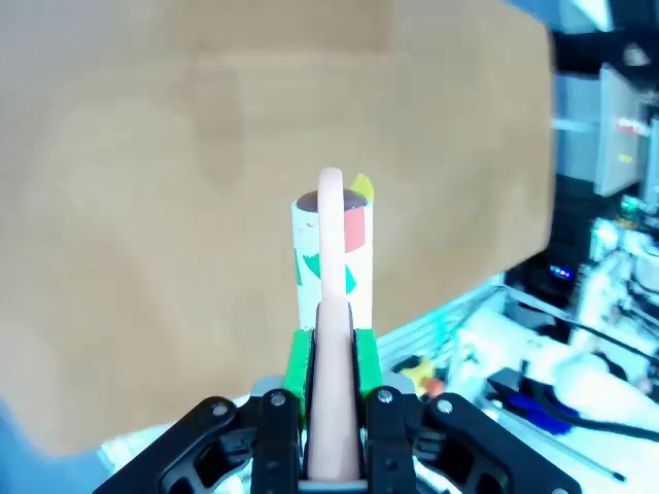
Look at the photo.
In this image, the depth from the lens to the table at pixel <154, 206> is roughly 14 in.
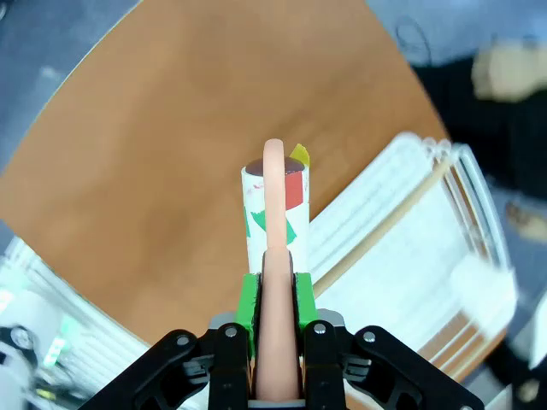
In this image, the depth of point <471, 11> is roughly 48 in.
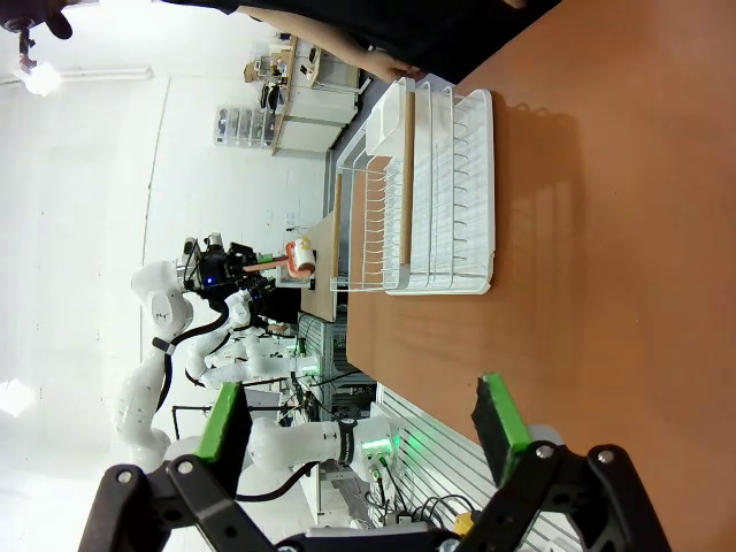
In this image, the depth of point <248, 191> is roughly 146 in.
